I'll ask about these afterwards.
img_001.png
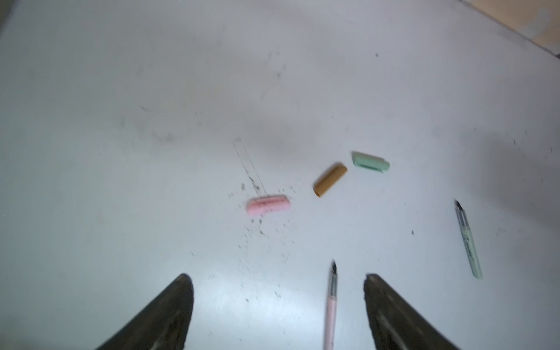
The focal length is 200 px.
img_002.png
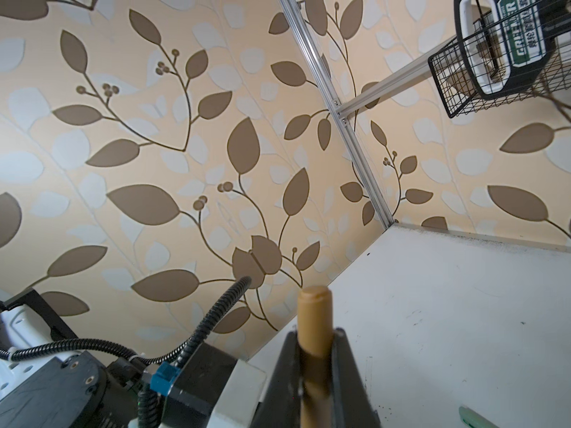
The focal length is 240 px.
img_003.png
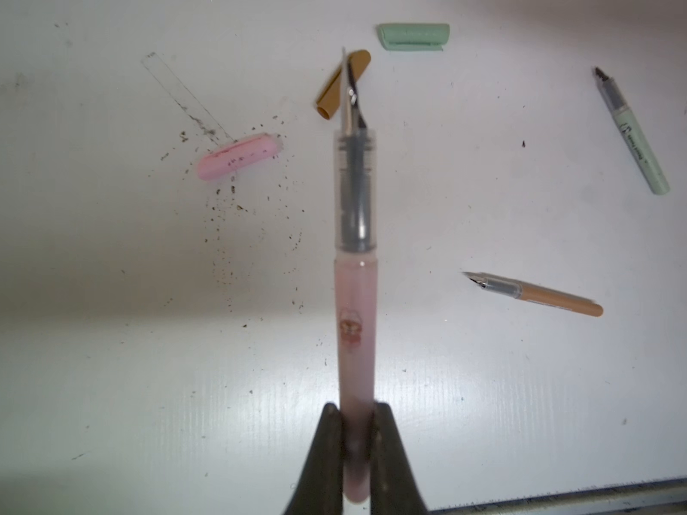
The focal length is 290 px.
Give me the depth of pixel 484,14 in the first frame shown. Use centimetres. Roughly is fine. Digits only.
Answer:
40
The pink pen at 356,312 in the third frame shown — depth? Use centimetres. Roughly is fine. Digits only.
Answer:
8
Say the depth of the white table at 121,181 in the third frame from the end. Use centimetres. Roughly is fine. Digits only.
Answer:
24
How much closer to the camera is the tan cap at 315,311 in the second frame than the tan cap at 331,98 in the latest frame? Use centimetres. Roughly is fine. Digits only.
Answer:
14
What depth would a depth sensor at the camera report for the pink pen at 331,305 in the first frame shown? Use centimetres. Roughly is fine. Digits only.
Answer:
27
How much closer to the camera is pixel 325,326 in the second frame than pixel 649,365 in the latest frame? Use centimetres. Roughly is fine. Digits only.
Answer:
16
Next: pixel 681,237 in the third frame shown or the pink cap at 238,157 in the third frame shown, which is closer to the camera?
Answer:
pink cap at 238,157 in the third frame shown
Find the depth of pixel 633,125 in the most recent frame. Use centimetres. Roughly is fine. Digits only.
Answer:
24
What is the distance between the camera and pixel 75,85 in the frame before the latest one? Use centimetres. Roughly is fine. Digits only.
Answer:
60
